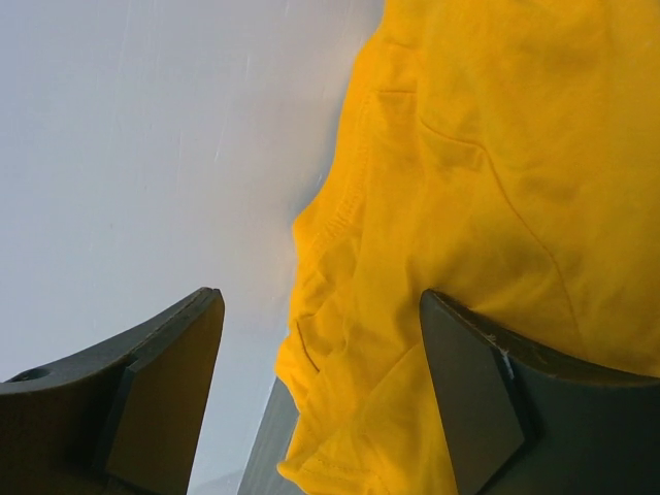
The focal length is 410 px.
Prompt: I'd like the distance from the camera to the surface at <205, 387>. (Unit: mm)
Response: 128 mm

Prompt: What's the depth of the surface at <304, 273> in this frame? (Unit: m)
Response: 0.238 m

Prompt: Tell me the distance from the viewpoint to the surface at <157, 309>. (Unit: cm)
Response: 23.4 cm

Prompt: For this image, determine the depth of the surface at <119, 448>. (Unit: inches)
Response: 3.0 in

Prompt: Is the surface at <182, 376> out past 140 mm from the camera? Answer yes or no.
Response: No

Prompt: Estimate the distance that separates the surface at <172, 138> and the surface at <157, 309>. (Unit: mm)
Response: 103 mm

